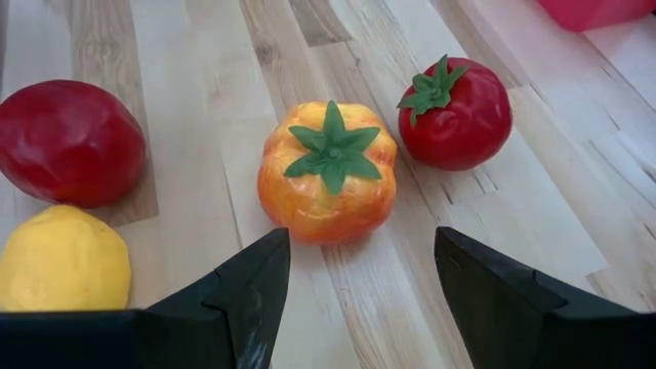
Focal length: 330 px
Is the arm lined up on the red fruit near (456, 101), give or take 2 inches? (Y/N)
N

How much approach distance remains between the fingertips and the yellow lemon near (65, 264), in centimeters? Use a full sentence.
The remaining forward travel before the fingers are even with the yellow lemon near (65, 264) is 3.2 centimeters.

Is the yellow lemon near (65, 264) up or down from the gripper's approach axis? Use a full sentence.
In the gripper's own frame, the vertical direction toward the yellow lemon near (65, 264) is down.

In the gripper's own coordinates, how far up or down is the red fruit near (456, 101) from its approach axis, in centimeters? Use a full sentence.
The up/down move of the end effector in its own frame that lines it up with the red fruit near (456, 101) is 3.6 centimeters up.

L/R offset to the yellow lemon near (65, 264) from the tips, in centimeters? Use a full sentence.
Relative to the jaws, the side-to-side position of the yellow lemon near (65, 264) is 13.3 centimeters to the left.

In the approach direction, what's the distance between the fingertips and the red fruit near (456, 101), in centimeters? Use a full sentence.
To be level with the red fruit near (456, 101), the gripper must still advance 9.6 centimeters.

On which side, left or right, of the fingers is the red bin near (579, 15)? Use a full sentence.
Relative to my fingers, the red bin near (579, 15) is on my right.

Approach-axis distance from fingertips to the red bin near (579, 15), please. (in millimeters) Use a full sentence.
Measured along the approach axis, the fingertips are short of the red bin near (579, 15) by 246 millimeters.

